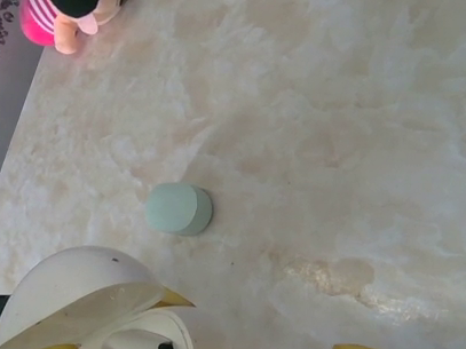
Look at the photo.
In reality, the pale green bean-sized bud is 1.6 in wide.
